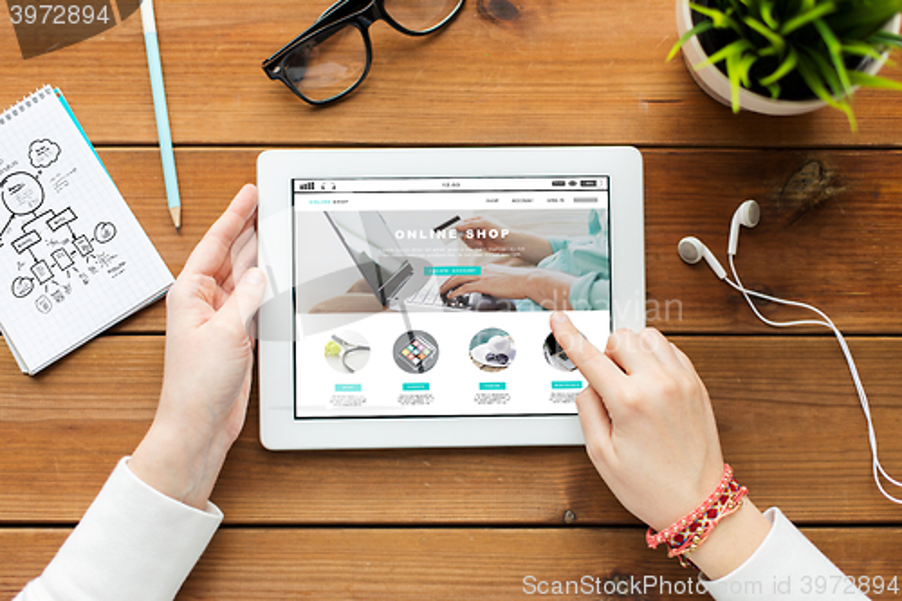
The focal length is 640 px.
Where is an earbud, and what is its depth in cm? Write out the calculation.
Position in the image: (745, 221)
Opposite edges: (727, 253), (753, 201)
Apparent size = √((753 − 727)² + (253 − 201)²) = 58 px
Actual size ≈ 3.6 cm
Depth = focal length × actual size / apparent size = 640 × 3.6 / 58 = 39.7 cm
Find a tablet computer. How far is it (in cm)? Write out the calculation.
Position in the image: (439, 291)
Opposite edges: (262, 342), (641, 233)
Apparent size = √((641 − 262)² + (342 − 233)²) = 394 px
Actual size ≈ 24.5 cm
Depth = focal length × actual size / apparent size = 640 × 24.5 / 394 = 39.8 cm
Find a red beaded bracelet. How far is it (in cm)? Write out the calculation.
Position in the image: (700, 520)
Opposite edges: (650, 547), (744, 486)
Apparent size = √((744 − 650)² + (547 − 486)²) = 112 px
Actual size ≈ 6.3 cm
Depth = focal length × actual size / apparent size = 640 × 6.3 / 112 = 36.0 cm
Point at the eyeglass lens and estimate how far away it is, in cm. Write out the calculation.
Position in the image: (327, 64)
Opposite edges: (293, 83), (365, 42)
Apparent size = √((365 − 293)² + (83 − 42)²) = 83 px
Actual size ≈ 5.4 cm
Depth = focal length × actual size / apparent size = 640 × 5.4 / 83 = 41.6 cm
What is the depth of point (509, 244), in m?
0.40
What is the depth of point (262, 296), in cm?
39.1
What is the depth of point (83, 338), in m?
0.41
